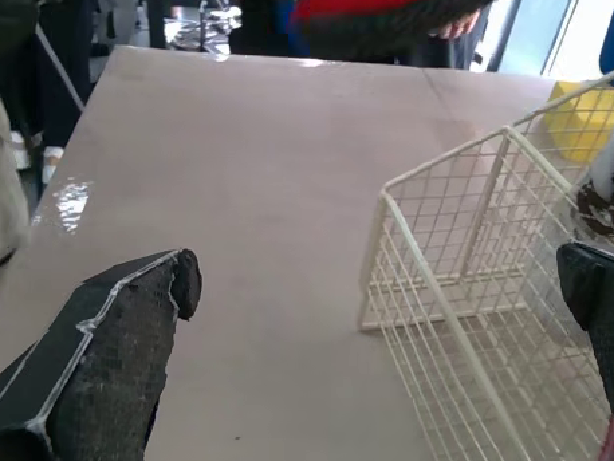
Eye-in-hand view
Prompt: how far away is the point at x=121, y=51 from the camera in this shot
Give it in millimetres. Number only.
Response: 632

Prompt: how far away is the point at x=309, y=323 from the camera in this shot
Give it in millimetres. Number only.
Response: 338

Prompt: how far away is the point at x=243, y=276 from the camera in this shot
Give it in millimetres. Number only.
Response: 364

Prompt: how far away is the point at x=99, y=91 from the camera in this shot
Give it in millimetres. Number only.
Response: 549

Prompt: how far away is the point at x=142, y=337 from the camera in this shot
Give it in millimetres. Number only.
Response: 83

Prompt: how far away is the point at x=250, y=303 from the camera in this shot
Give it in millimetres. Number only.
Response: 347

